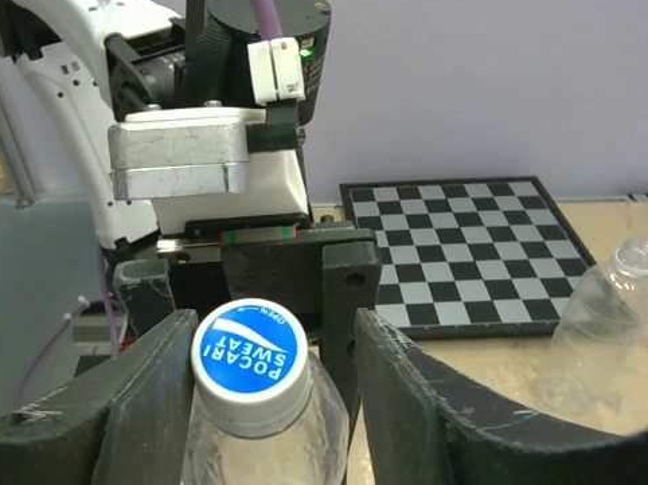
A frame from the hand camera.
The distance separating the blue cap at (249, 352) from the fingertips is 0.024 metres.
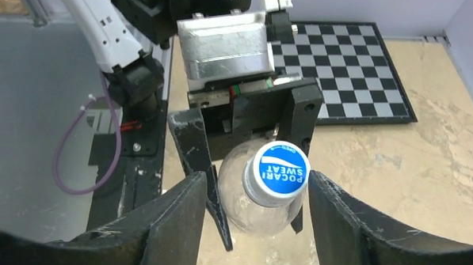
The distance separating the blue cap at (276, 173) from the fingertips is 0.010 metres.
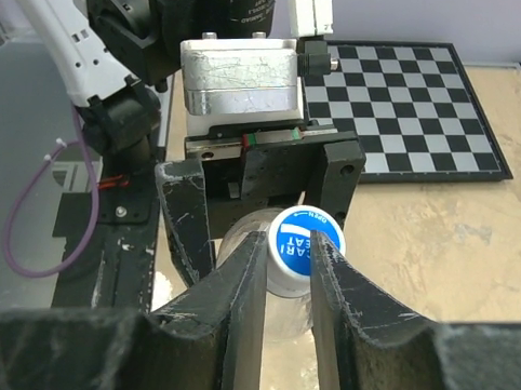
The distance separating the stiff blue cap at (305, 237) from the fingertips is 0.007 metres.
